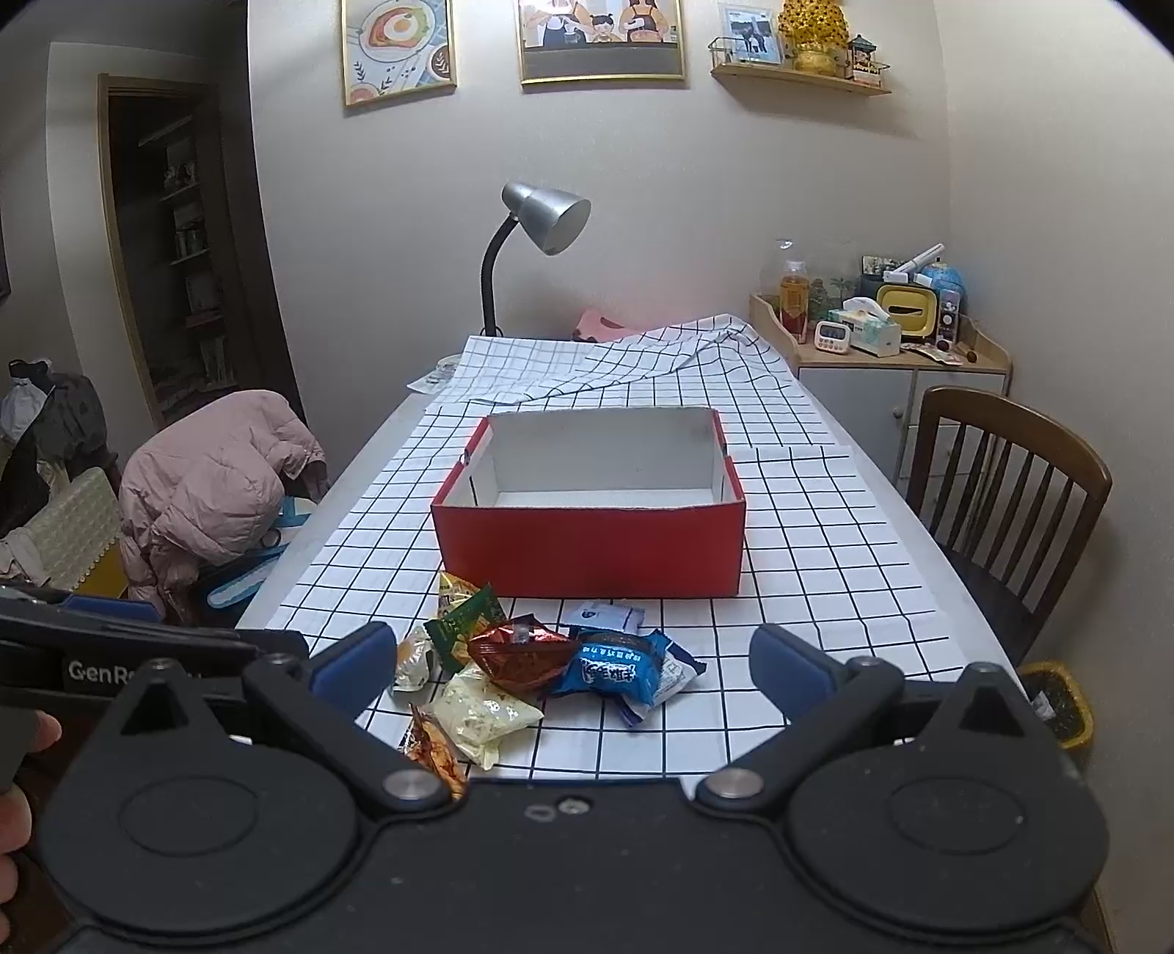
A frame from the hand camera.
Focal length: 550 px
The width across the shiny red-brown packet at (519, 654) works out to 6 cm.
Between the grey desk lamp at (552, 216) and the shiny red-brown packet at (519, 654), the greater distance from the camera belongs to the grey desk lamp.
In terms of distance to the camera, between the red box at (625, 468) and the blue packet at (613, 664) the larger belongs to the red box.
